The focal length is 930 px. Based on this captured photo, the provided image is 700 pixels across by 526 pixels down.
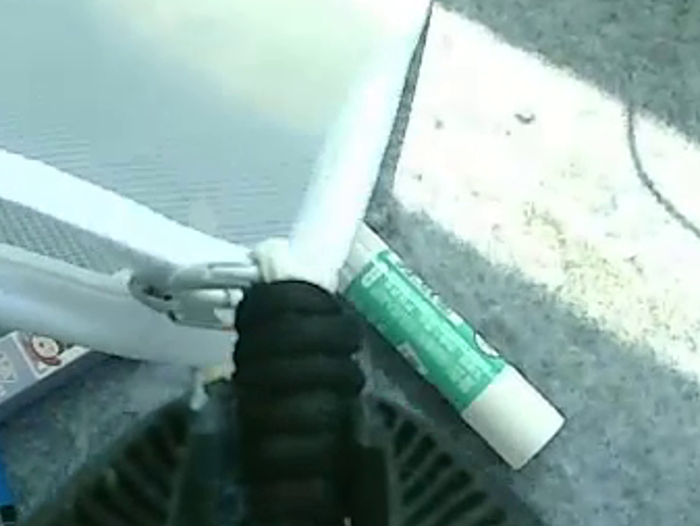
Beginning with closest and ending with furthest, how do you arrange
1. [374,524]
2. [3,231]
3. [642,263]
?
[374,524] → [3,231] → [642,263]

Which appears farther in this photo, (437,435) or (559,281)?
(559,281)

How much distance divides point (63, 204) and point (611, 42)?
0.737 ft

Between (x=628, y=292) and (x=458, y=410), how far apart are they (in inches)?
2.65

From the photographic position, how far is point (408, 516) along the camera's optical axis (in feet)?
0.335

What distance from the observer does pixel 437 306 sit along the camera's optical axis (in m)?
0.261

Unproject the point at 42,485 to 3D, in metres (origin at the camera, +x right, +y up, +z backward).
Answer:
(-0.081, -0.059, -0.249)

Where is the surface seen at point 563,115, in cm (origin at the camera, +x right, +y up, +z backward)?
(7.1, 4.9, -30.8)

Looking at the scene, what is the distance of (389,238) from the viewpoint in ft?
0.934

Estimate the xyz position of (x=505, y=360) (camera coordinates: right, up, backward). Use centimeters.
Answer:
(4.6, -2.9, -27.6)

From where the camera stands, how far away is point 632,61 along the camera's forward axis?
0.319 meters

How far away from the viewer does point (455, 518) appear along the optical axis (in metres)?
0.101

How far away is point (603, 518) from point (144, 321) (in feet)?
0.523

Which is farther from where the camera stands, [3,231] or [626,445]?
[626,445]

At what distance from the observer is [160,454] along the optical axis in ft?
0.362

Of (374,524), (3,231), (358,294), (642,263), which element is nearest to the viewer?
(374,524)

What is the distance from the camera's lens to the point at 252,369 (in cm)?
12.3

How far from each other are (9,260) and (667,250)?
20.9 cm

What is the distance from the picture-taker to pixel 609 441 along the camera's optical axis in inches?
10.67

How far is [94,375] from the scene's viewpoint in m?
0.261

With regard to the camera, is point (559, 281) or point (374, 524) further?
point (559, 281)

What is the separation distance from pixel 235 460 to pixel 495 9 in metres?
0.238
